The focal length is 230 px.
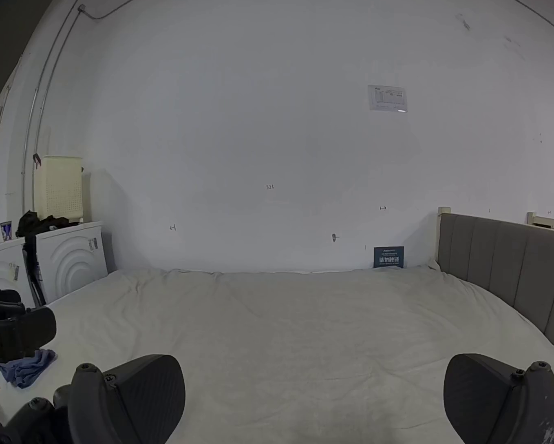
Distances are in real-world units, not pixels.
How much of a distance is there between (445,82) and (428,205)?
0.816 m

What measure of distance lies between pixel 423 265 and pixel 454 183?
526mm

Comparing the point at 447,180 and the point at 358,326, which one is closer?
the point at 358,326

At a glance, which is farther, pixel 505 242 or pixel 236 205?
pixel 236 205

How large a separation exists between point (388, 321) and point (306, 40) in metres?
1.526

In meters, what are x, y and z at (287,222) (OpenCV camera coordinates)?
(0.054, 0.003, 1.251)

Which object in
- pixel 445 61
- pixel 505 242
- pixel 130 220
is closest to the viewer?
pixel 505 242

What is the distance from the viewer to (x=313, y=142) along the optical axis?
1193mm

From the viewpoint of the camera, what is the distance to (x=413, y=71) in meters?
1.038

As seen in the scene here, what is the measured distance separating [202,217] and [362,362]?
1152mm

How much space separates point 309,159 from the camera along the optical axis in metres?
1.204

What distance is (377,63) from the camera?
3.532 ft

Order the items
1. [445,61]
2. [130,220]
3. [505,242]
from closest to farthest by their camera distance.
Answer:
[505,242]
[445,61]
[130,220]

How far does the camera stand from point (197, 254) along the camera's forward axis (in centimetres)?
136.1

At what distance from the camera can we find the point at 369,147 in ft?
3.738

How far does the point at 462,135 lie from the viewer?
1019mm

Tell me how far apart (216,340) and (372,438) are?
47.5cm

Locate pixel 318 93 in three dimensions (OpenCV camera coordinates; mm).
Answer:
(205, -721, 1161)

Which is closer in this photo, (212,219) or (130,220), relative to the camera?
(212,219)

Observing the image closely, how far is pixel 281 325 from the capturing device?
652 mm

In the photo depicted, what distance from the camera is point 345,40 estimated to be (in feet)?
3.592

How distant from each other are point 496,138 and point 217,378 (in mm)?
1853

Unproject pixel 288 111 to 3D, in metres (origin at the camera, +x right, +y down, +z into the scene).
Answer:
(0.046, -0.612, 1.201)
